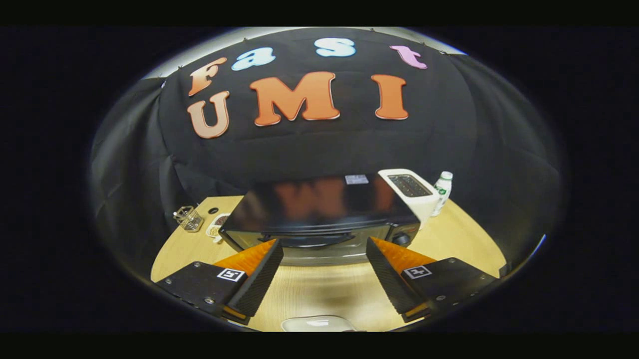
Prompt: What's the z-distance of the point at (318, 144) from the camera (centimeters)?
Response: Somewhere near 77.9 centimeters.

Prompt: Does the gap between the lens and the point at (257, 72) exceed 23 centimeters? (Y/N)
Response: Y

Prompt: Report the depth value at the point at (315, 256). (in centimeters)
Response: Looks like 33.8 centimeters.

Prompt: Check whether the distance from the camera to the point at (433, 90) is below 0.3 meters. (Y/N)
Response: N

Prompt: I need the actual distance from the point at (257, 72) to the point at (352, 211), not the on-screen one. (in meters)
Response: Around 0.846 meters, point to point.

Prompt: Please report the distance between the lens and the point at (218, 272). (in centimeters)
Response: 7.0 centimeters or so.

